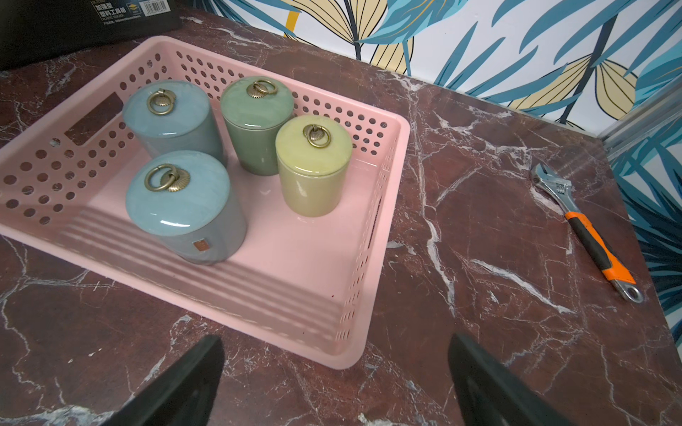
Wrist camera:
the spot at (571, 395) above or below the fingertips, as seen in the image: below
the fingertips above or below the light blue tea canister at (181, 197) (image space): below
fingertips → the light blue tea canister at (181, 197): 0.169m
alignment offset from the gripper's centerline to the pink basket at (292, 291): 0.048m left / 0.103m down
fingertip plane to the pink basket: 0.133m
